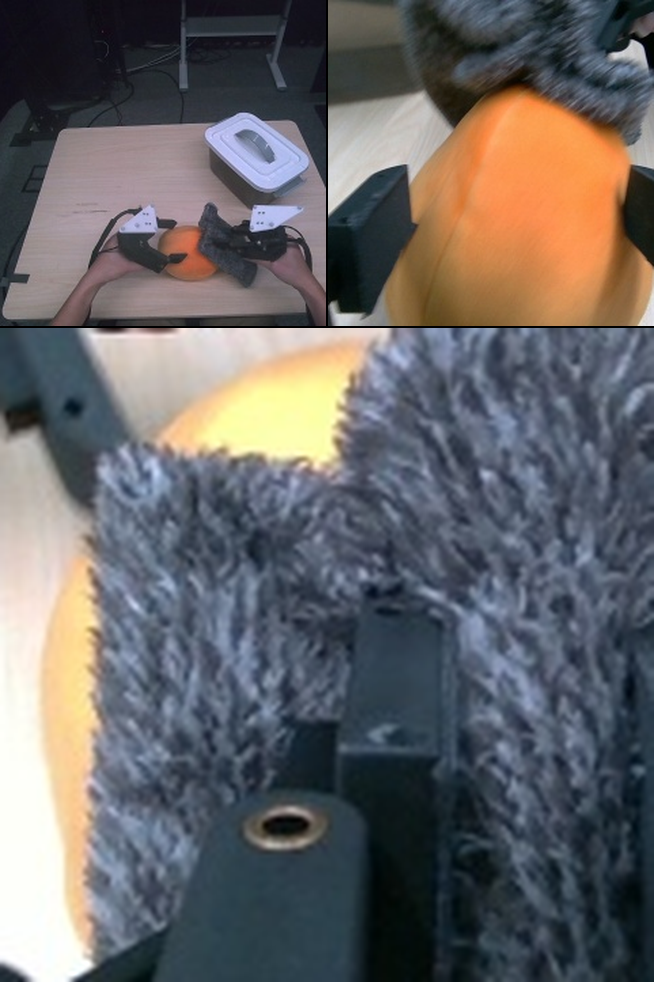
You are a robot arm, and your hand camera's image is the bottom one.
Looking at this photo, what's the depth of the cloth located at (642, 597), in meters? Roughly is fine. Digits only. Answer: 0.09
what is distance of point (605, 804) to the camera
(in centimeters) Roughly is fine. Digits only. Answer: 9
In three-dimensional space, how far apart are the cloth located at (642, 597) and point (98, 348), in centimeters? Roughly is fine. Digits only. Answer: 34
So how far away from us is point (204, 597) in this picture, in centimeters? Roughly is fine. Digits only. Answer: 9
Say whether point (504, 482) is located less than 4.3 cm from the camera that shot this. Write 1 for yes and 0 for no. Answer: 0
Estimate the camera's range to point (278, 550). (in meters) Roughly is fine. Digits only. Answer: 0.09
